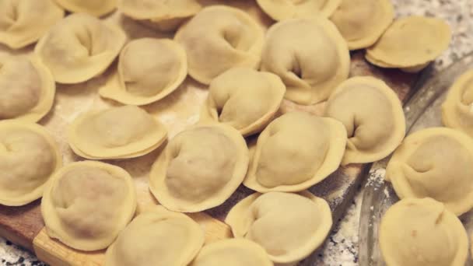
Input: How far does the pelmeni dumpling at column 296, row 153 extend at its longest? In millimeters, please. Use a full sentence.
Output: The actual length of the pelmeni dumpling at column 296, row 153 is close to 47 millimeters.
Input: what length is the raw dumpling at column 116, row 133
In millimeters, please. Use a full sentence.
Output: The longest measurement of the raw dumpling at column 116, row 133 is around 43 millimeters.
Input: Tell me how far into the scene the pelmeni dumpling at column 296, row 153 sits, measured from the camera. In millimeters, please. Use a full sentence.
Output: In this image, the depth of the pelmeni dumpling at column 296, row 153 is roughly 362 millimeters.
